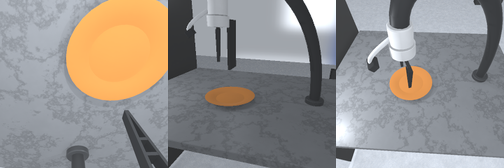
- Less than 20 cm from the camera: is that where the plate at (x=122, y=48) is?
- no
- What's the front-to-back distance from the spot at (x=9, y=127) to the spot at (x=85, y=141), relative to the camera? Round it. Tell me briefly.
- Roughly 8 cm.
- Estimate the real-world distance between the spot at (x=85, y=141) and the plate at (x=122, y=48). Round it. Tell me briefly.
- Close to 37 cm.
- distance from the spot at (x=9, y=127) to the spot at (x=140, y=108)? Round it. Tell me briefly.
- Approximately 42 cm.
